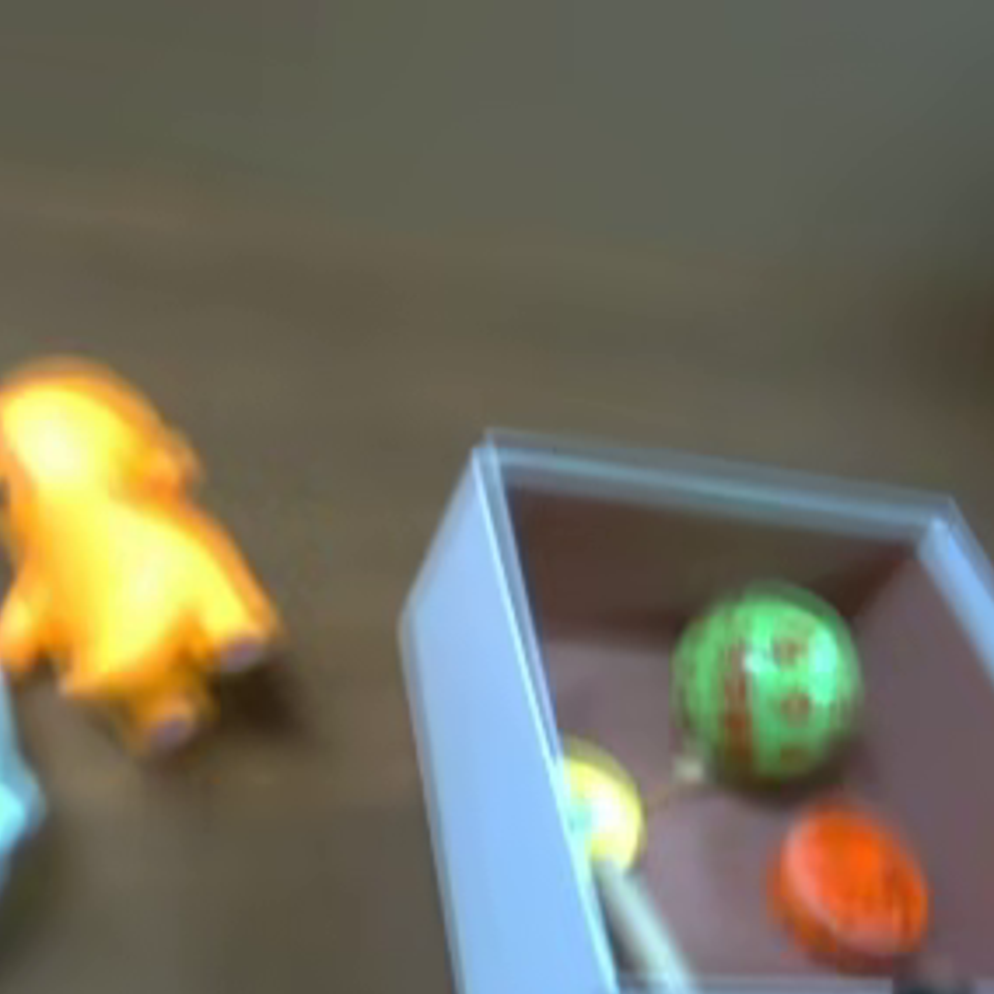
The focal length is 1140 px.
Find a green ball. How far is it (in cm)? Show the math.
Position in the image: (764, 652)
Endpoints: (673, 682), (859, 682)
Apparent size = 859 - 673 = 186 px
Real size ≈ 6.3 cm
Distance from the camera = focal length × real size / apparent size = 1140 × 6.3 / 186 = 38.6 cm
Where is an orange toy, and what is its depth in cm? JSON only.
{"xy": [134, 600], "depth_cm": 35.1}
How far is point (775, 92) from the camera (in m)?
0.63
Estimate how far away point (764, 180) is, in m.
0.68
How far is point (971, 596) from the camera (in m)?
0.41
